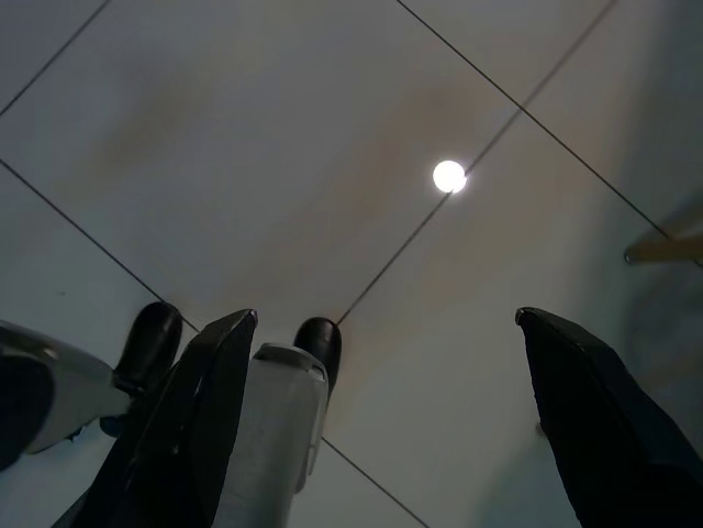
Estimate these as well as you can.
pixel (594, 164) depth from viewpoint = 63.4 centimeters.
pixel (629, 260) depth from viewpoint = 63.6 centimeters.
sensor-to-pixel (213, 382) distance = 7.8 centimeters.
